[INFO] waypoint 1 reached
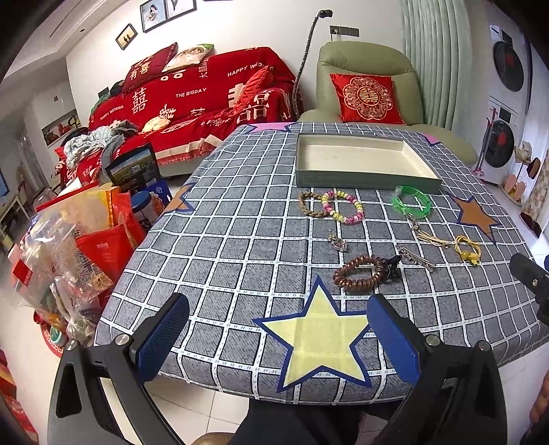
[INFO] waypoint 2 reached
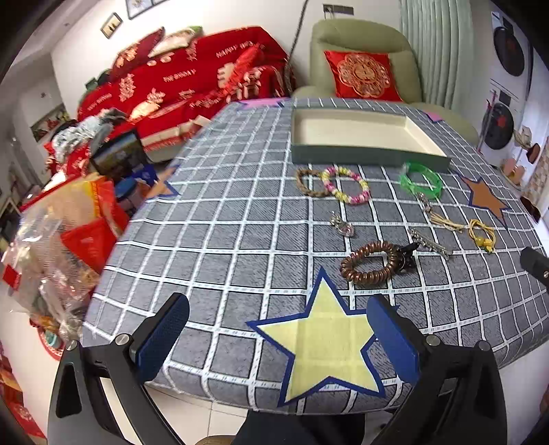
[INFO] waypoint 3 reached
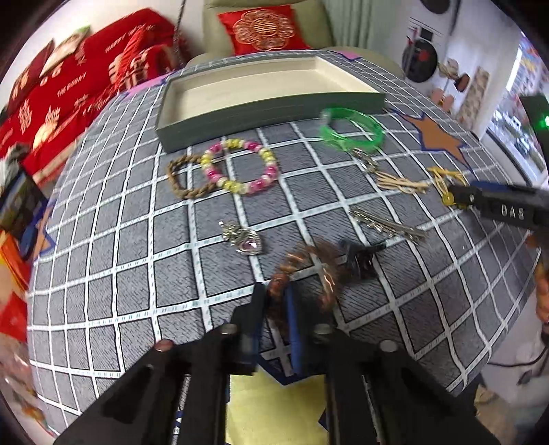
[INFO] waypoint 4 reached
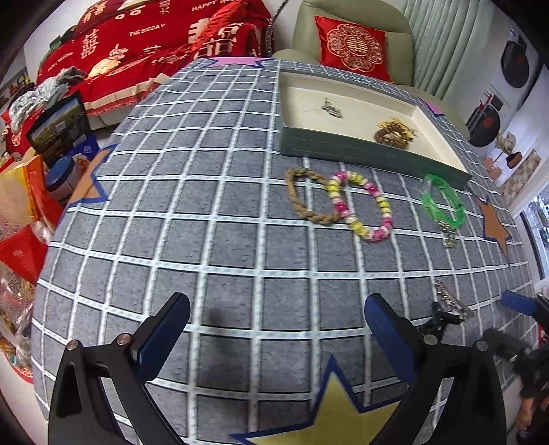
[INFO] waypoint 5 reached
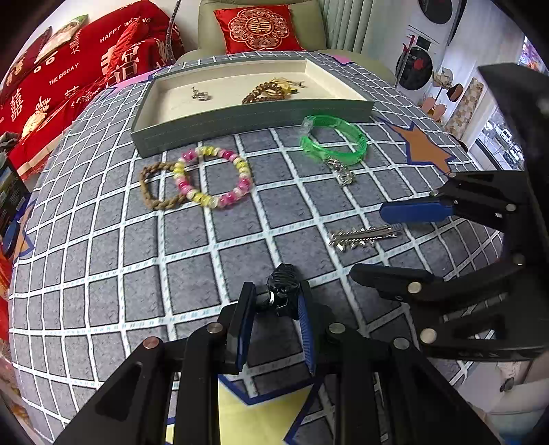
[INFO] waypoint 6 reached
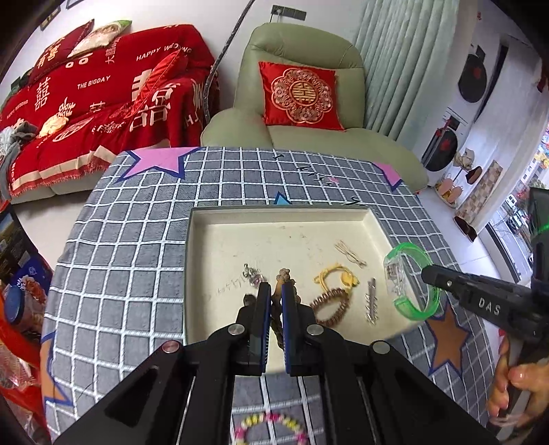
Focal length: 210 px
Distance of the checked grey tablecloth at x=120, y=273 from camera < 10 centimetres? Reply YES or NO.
NO
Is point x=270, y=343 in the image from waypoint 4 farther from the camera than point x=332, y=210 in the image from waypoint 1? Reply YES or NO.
NO
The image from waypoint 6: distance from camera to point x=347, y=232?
~33.8 centimetres
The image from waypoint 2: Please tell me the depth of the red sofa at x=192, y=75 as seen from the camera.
~126.0 centimetres
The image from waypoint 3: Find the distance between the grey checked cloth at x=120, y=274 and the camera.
~13.5 centimetres
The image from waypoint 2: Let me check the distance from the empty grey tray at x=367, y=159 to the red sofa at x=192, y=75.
~173.1 centimetres
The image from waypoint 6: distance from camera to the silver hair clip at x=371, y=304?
~25.6 centimetres
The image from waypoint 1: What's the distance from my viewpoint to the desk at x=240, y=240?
~29.1 centimetres
